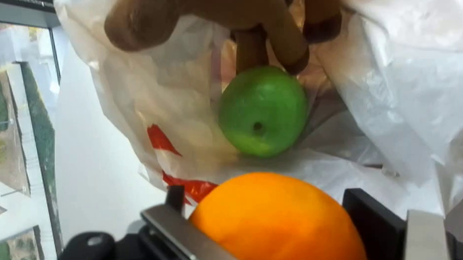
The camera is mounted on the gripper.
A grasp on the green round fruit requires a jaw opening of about 7.4 cm.
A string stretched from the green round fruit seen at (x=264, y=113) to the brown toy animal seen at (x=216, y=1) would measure 9.5 cm.
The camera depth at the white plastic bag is 24.9 cm.
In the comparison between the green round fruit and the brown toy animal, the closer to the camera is the brown toy animal.
